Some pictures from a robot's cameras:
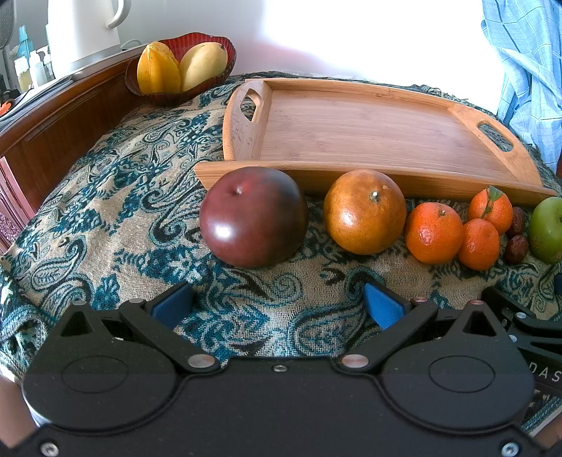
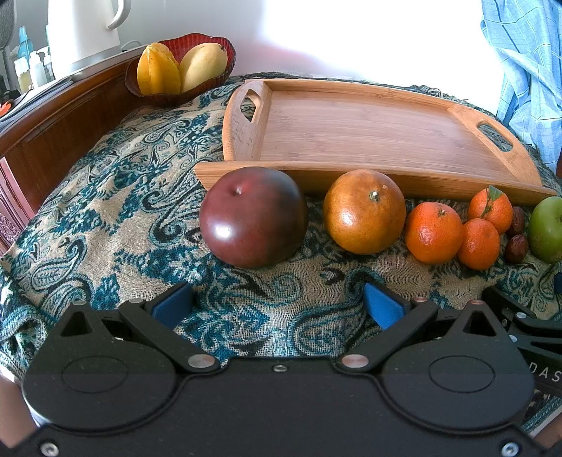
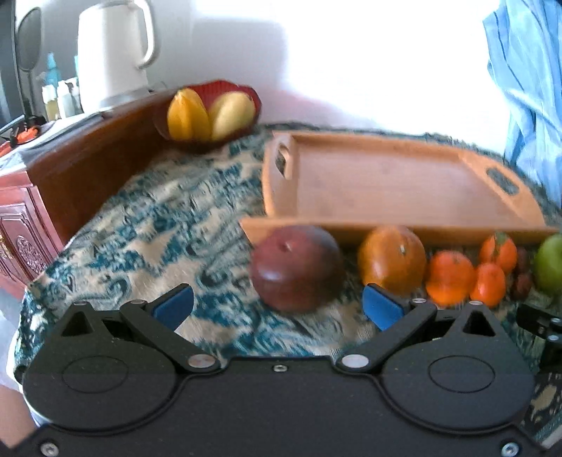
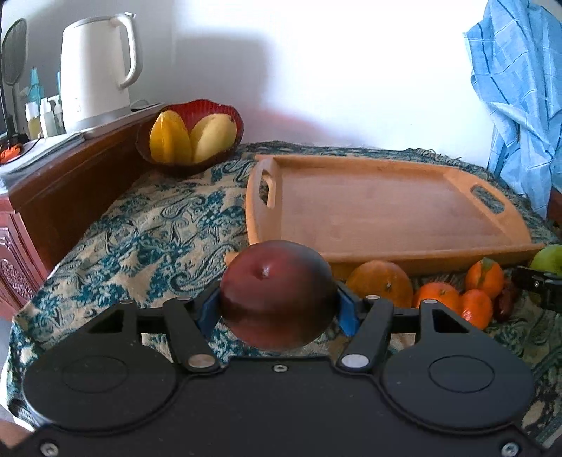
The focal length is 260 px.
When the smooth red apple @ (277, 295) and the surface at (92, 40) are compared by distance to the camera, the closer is the smooth red apple @ (277, 295).
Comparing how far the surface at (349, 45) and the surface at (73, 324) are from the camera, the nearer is the surface at (73, 324).
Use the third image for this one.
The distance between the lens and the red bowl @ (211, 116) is 438mm.
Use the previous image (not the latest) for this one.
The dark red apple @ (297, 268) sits 158mm from the camera.
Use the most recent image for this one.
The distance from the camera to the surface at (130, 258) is 240mm.
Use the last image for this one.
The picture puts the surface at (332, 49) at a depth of 557mm.
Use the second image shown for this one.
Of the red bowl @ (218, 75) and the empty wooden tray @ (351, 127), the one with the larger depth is the red bowl.
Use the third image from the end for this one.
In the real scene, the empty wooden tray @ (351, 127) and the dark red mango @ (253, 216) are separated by 192mm, point to point.
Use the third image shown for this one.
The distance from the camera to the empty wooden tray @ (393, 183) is 302mm.
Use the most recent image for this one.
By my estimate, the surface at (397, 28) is 500mm from the camera.
